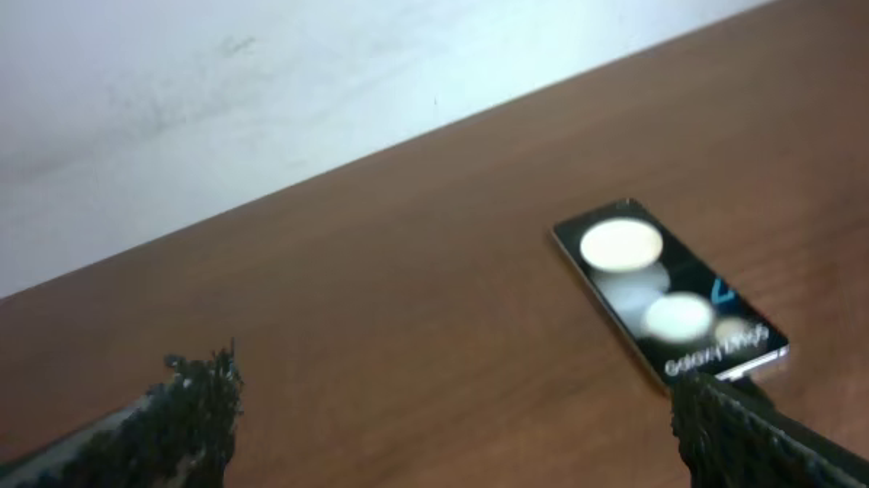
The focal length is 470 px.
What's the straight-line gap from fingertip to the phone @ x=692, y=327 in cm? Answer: ~21.9 cm
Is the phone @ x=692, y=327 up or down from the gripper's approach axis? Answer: down
